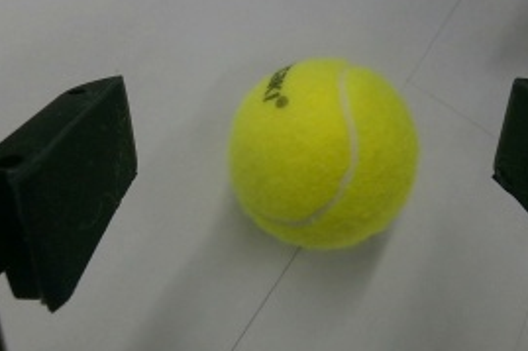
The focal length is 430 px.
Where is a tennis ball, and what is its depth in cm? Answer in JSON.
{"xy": [324, 140], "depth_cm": 12.3}
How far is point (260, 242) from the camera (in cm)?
16.9
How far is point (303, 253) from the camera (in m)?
0.170
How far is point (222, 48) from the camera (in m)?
0.208
